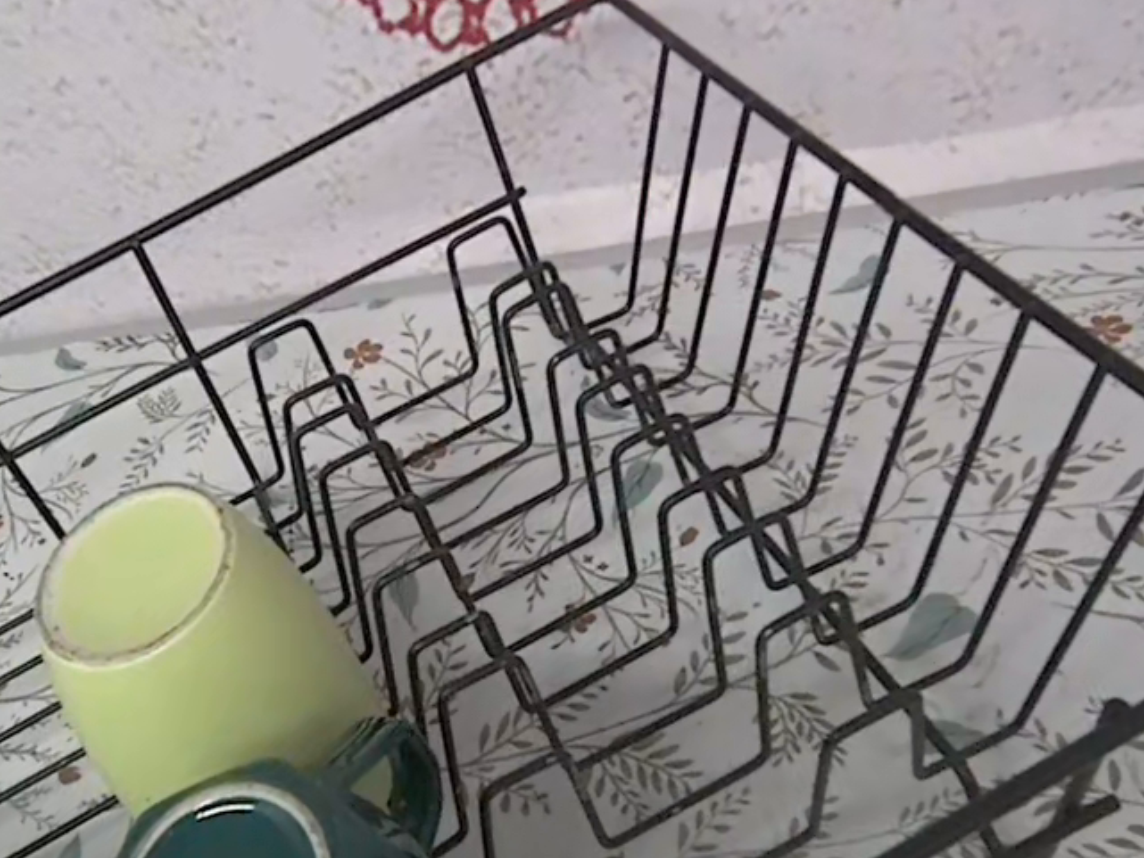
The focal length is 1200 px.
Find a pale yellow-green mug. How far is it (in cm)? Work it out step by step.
Location: (202, 664)
Opposite edges: (71, 724), (302, 576)
Size in pixels = √((302 − 71)² + (724 − 576)²) = 274 px
True size ≈ 7.0 cm
Distance = focal length × true size / size in pixels = 1200 × 7.0 / 274 = 30.7 cm
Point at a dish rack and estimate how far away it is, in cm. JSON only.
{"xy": [773, 544], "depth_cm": 40.0}
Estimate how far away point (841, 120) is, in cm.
53.1
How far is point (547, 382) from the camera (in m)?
0.476
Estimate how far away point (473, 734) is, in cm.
41.6
